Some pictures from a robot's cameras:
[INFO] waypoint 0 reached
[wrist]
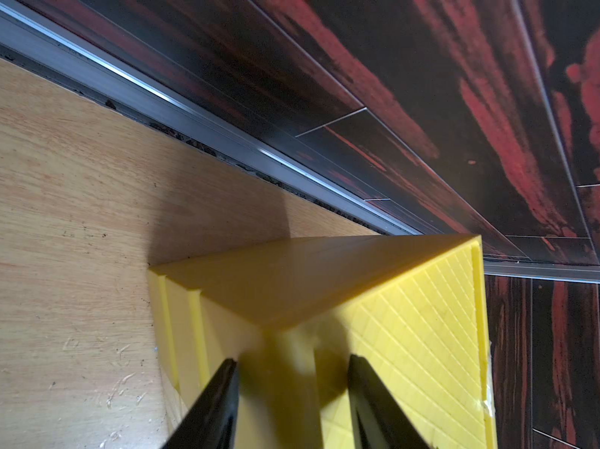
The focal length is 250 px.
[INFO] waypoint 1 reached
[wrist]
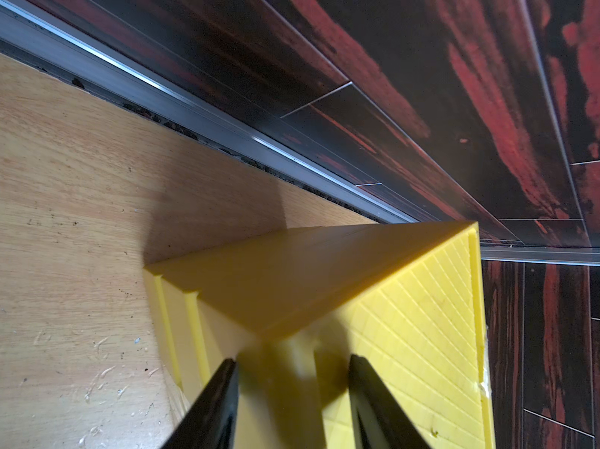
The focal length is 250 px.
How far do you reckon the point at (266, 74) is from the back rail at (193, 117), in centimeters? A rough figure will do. 11 centimetres.
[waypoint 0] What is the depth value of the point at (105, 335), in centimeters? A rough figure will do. 22 centimetres.
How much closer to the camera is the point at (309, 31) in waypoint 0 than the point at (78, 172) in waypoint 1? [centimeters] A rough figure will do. 4 centimetres.
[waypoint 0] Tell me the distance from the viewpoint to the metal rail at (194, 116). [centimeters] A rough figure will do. 30 centimetres.
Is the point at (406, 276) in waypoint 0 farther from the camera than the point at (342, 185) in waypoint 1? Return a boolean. False
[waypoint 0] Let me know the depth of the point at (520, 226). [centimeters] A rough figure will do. 44 centimetres.
